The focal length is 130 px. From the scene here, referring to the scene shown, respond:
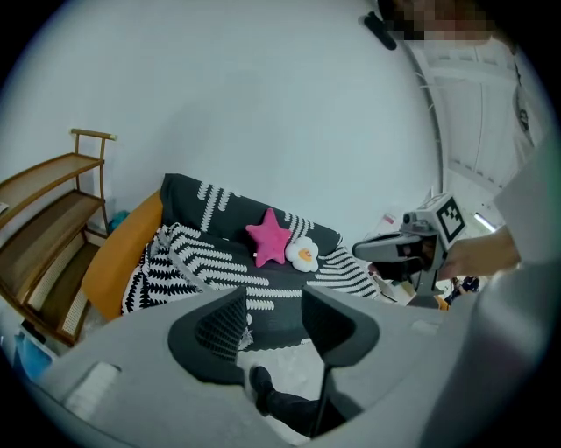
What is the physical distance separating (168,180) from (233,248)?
54.6 centimetres

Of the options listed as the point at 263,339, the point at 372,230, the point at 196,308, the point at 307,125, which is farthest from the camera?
the point at 372,230

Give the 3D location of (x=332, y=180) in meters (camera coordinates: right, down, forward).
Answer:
(0.423, -0.335, 0.985)

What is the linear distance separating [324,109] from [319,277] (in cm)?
119.5

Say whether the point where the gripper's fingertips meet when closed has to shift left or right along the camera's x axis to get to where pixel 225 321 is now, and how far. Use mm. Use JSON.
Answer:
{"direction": "left", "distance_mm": 48}

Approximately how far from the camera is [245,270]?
0.683m

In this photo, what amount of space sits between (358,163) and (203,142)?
1.149m

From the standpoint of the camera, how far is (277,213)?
93.4cm

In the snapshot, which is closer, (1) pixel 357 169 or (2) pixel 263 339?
(2) pixel 263 339

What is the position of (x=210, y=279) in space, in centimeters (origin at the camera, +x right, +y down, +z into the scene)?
(-30.2, 25.2, 51.9)

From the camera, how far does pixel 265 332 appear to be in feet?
1.555

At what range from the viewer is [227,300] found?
0.285ft

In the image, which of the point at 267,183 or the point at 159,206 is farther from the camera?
the point at 267,183

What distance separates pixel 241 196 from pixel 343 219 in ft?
3.299

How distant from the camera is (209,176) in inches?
27.29

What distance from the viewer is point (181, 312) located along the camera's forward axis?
0.062 metres

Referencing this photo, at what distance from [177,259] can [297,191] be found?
829mm

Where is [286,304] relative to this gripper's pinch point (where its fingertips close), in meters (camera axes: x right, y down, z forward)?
(0.028, 0.379, 0.525)

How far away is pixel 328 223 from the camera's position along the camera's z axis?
122.6 cm

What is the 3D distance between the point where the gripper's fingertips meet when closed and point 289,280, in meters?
0.754

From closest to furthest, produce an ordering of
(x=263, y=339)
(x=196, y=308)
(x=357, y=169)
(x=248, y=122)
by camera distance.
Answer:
1. (x=196, y=308)
2. (x=263, y=339)
3. (x=248, y=122)
4. (x=357, y=169)

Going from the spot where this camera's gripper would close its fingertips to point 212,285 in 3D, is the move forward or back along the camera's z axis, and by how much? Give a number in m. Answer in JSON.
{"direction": "forward", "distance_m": 0.385}

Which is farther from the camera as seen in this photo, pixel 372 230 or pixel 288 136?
pixel 372 230

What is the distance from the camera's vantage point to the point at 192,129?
1.742 feet

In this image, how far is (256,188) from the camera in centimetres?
83.0

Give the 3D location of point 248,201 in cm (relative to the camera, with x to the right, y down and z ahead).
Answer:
(-19.8, -13.4, 82.8)

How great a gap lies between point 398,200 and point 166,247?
2481mm
